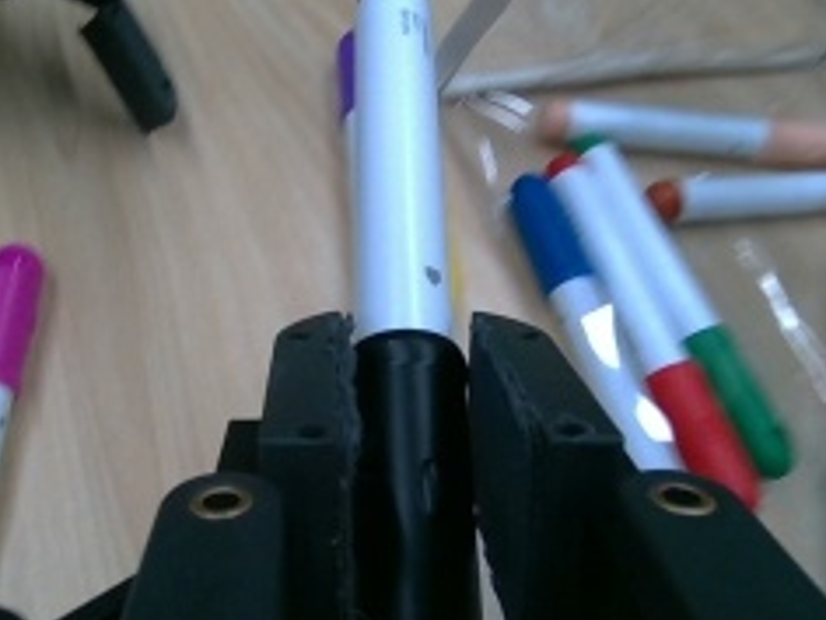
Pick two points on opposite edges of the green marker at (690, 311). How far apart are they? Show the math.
Actual size: about 12.9 cm
Endpoints: (588, 138), (784, 470)
Size in the image = sqrt((784 - 588)^2 + (470 - 138)^2) = 386 px
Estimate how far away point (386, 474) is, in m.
0.10
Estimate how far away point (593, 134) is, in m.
0.28
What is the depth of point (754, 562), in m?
0.06
